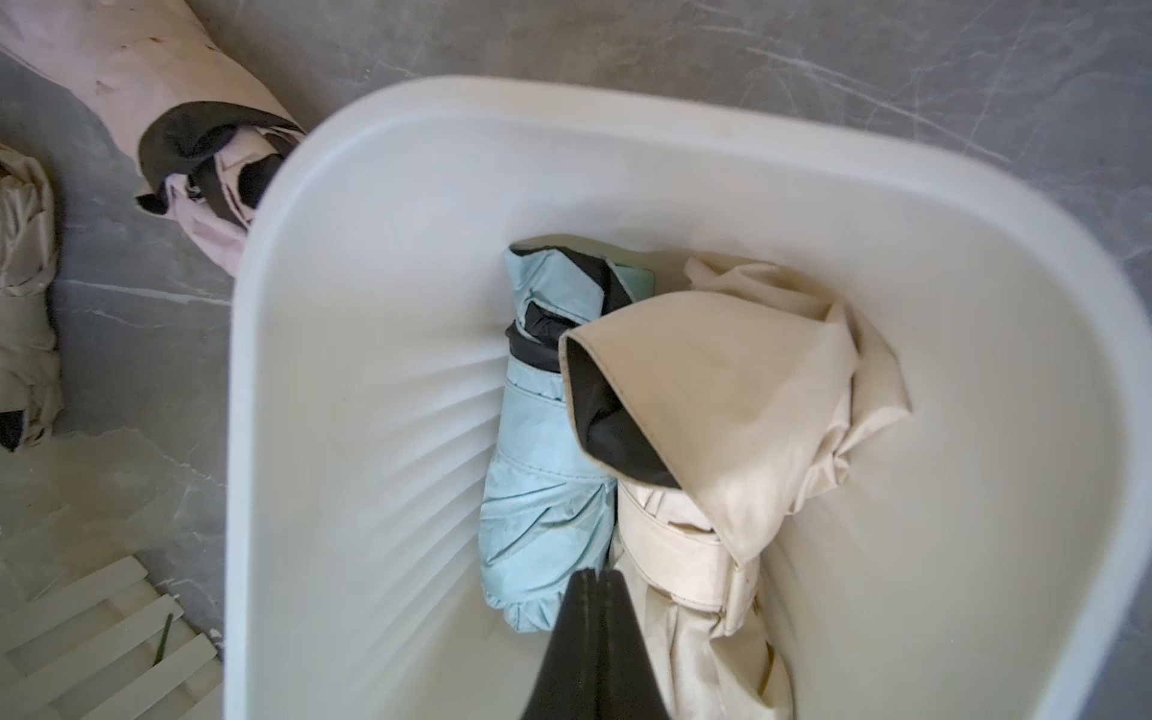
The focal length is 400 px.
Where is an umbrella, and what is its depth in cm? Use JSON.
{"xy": [194, 118], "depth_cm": 17.8}
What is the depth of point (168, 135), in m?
0.178
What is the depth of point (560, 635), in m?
0.073
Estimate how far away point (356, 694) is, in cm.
14.3
